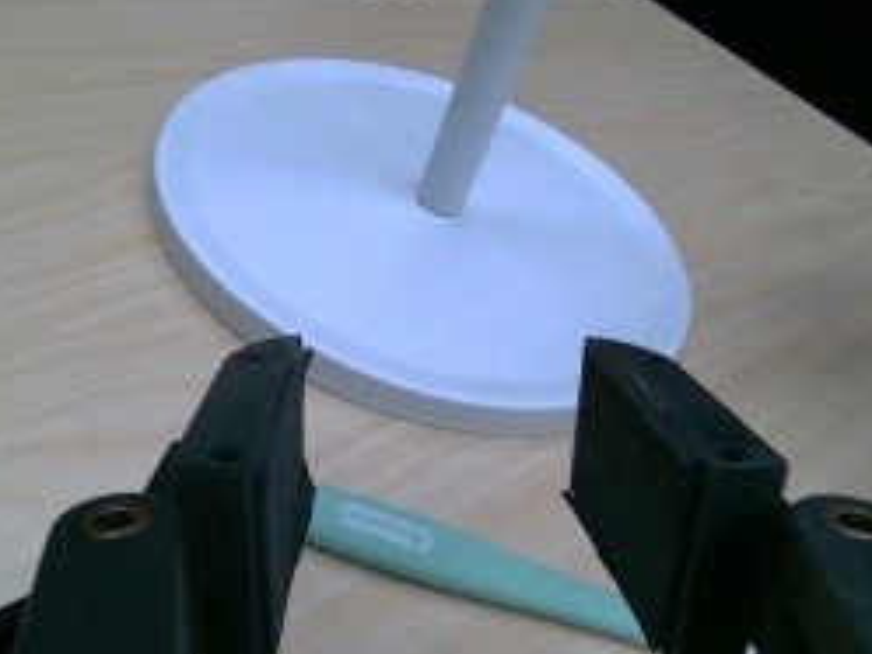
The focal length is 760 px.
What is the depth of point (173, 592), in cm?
6.4
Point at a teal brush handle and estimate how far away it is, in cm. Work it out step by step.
Pixel: (411, 547)
Endpoints: (470, 595), (487, 542)
Span in the image = sqrt((487 - 470)**2 + (595 - 542)**2) = 56 px
True span ~ 1.4 cm
Distance = focal length * true span / span in the image = 760 * 1.4 / 56 = 19.0 cm
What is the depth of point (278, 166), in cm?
27.5
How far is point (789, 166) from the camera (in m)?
0.450
